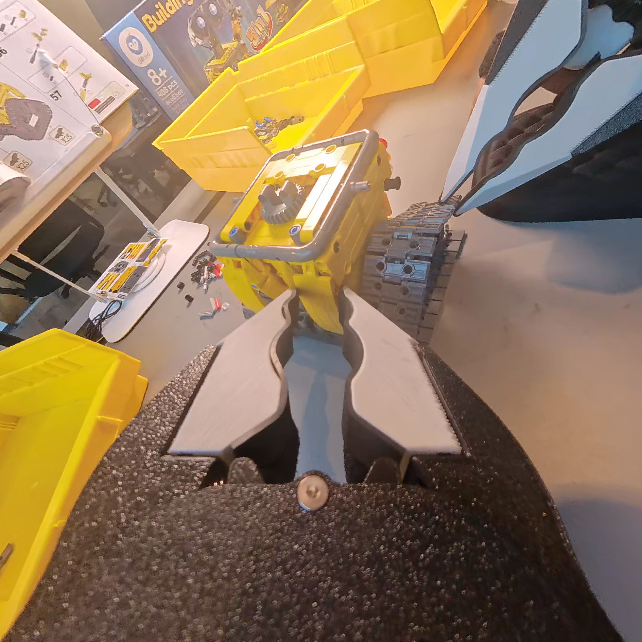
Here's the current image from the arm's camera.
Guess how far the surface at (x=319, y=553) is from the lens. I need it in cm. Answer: 4.5
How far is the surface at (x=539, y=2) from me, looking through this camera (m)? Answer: 0.133
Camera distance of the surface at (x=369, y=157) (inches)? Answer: 5.9
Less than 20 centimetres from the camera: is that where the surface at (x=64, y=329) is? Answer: No
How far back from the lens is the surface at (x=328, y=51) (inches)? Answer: 14.9
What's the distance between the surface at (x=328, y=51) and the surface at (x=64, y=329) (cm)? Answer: 62.2
